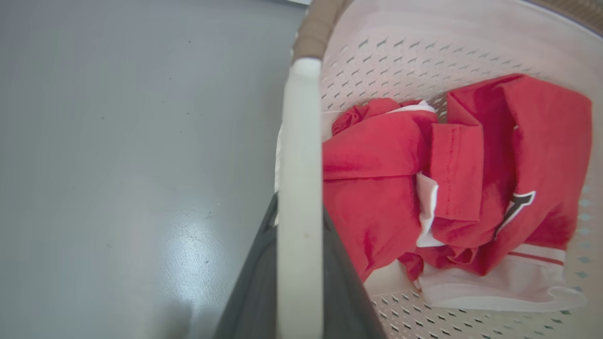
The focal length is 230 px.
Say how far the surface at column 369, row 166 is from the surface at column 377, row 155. Approx. 10 mm.
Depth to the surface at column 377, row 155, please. Approx. 158 mm.
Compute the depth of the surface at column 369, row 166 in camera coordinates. Approx. 157 mm.
